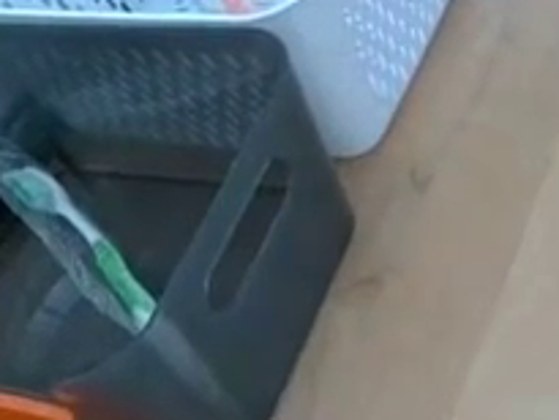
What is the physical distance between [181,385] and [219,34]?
0.126 meters

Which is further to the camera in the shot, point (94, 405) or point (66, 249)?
point (66, 249)

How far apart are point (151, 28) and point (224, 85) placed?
33mm

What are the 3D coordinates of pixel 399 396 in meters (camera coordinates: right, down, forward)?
(0.041, 0.065, 0.305)

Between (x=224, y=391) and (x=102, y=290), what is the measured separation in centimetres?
9.8

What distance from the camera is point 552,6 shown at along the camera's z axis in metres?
0.392

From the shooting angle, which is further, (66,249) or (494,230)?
(66,249)

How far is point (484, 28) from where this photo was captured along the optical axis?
40.2cm

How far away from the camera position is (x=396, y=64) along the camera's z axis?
0.383 metres

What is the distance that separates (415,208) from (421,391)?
82 mm

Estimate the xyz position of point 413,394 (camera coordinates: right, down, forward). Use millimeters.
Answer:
(46, 64, 304)

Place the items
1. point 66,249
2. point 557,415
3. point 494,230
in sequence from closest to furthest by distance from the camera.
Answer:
point 557,415 → point 494,230 → point 66,249

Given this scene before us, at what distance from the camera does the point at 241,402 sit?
30.8 cm

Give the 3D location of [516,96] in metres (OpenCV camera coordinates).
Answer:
(0.099, -0.048, 0.368)

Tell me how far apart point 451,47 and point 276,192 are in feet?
0.406

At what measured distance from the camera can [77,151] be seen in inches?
18.07

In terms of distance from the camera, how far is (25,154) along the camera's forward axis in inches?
17.92

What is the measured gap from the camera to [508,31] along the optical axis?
39.4 cm

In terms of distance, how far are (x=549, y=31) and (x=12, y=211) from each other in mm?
258

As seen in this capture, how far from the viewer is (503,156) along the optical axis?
351mm

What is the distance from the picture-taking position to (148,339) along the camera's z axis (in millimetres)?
271

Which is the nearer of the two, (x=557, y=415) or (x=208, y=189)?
(x=557, y=415)

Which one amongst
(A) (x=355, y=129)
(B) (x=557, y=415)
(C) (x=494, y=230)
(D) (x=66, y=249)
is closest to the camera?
(B) (x=557, y=415)
